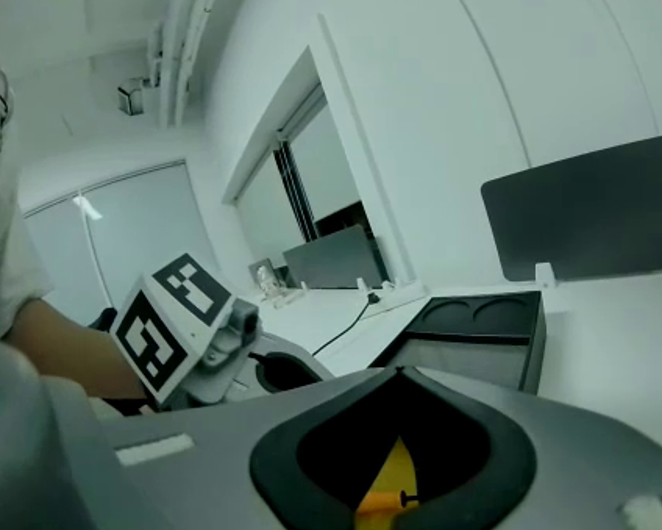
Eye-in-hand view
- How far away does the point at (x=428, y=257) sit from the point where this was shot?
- 72 cm.
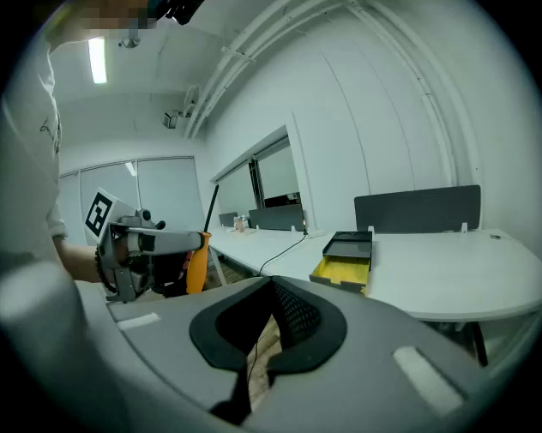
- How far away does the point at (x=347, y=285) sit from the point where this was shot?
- 34 cm.
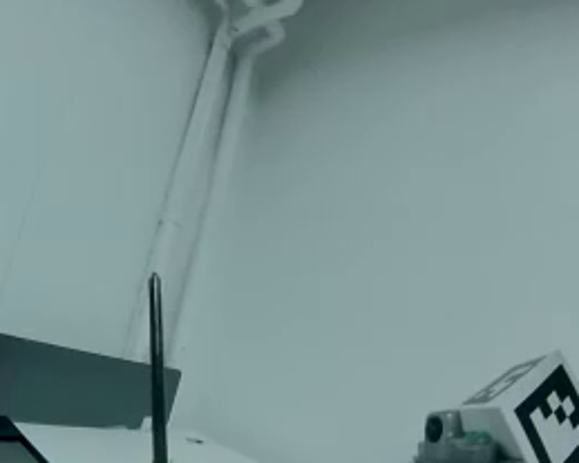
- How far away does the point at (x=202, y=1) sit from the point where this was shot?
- 175 cm.
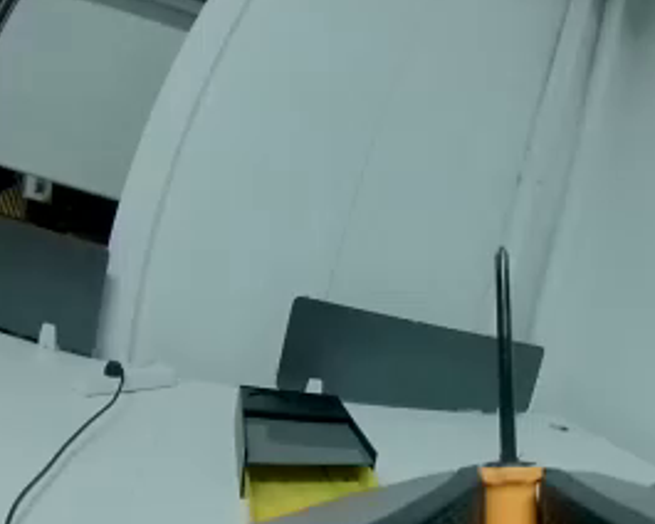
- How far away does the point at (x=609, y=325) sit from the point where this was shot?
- 97 cm.
